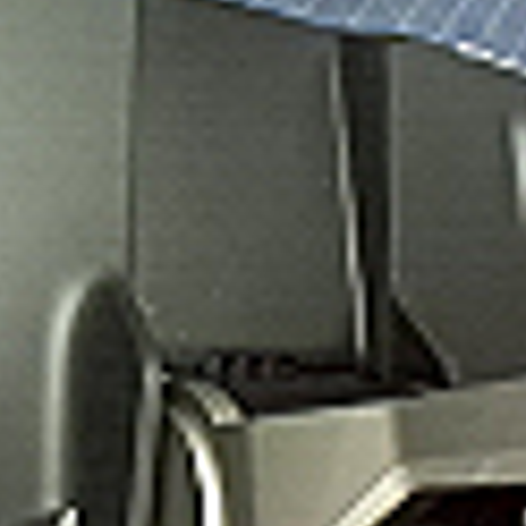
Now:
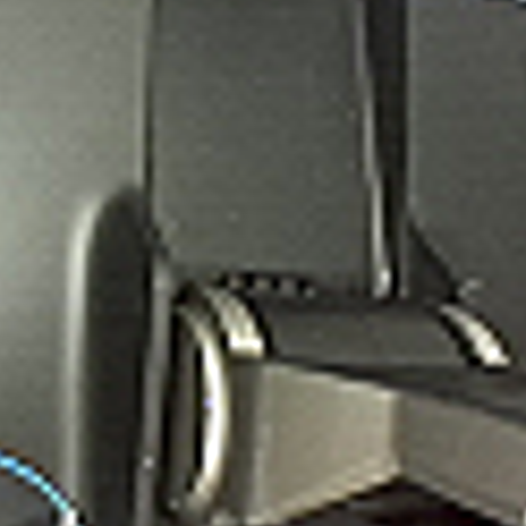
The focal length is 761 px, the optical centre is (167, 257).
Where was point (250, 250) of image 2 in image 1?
[231, 328]
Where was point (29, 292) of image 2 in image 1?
[5, 390]
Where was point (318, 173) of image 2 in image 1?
[298, 245]
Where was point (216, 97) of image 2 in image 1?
[195, 168]
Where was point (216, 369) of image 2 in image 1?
[212, 483]
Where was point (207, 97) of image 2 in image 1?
[187, 168]
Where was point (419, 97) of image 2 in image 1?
[400, 168]
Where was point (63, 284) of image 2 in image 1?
[41, 379]
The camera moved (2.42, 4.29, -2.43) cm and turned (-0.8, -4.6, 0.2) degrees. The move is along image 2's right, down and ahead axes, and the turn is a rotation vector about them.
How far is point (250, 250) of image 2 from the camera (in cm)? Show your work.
Match in image 1: (231, 328)
Lens distortion: small
Without the rotation = (231, 328) rotated by (0.8, 4.6, -0.2) degrees = (293, 318)
Disparity in y = 318 - 250 = 68 px
Pixels from centre = 318 - 257 = 61 px
Depth = (focal length * move down - pixels from centre * move ahead) / disparity = (761 * 4.29 - 61 * (-2.43)) / 68 = (3264.69 - (-148.23)) / 68 = 3412.92 / 68 = 50.2 cm
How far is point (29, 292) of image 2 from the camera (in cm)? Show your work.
Match in image 1: (5, 390)
Lens distortion: small
Without the rotation = (5, 390) rotated by (0.8, 4.6, -0.2) degrees = (69, 378)
Disparity in y = 378 - 292 = 86 px
Pixels from centre = 378 - 257 = 121 px
Depth = (focal length * move down - pixels from centre * move ahead) / disparity = (761 * 4.29 - 121 * (-2.43)) / 86 = (3264.69 - (-294.03)) / 86 = 3558.72 / 86 = 41.4 cm
